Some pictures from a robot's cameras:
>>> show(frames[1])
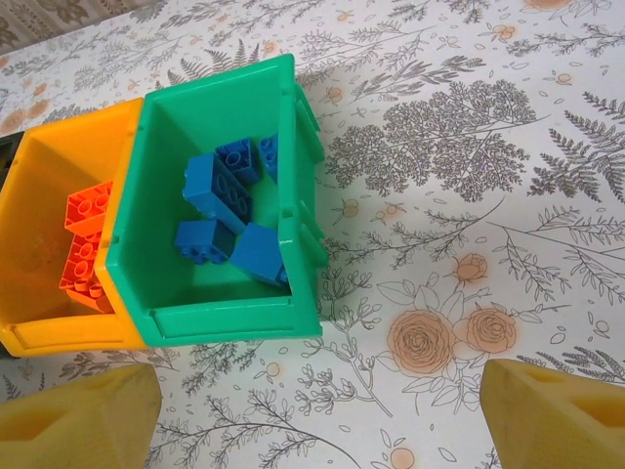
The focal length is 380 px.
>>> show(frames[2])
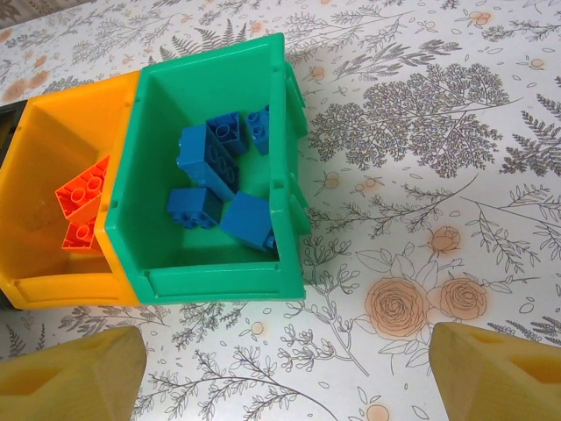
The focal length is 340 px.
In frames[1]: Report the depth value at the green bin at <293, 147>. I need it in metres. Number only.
0.225

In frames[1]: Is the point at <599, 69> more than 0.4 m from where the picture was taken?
nope

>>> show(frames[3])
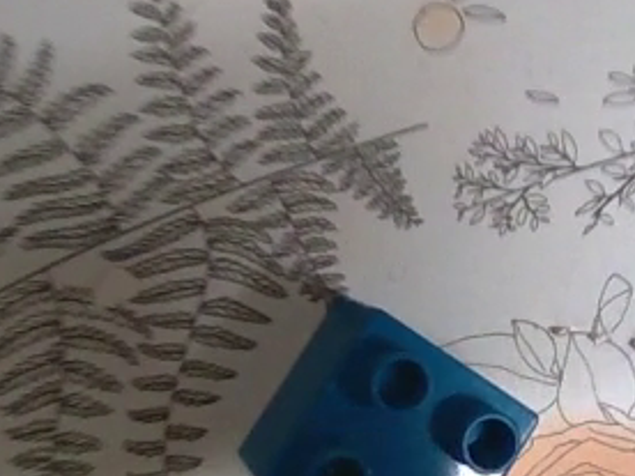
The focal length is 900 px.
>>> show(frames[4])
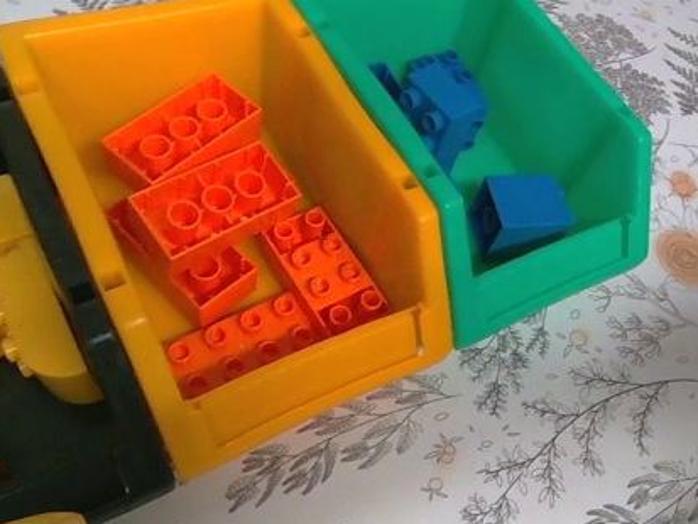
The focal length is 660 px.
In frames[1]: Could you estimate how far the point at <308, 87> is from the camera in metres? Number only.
0.351

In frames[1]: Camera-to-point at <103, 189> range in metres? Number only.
0.308

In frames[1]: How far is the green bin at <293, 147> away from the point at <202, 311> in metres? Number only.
0.114

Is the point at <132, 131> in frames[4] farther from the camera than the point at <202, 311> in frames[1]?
yep

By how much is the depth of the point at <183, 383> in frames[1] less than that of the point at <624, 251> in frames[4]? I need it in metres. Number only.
0.045

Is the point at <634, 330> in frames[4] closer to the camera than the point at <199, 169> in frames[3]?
nope

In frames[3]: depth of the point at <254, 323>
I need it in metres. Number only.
0.145

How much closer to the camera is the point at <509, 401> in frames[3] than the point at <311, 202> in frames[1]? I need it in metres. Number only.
0.145

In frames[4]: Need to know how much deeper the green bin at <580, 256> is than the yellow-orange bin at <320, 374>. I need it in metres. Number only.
0.050

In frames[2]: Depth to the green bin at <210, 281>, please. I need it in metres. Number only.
0.226

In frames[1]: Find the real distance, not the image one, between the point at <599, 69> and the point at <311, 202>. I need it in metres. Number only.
0.227

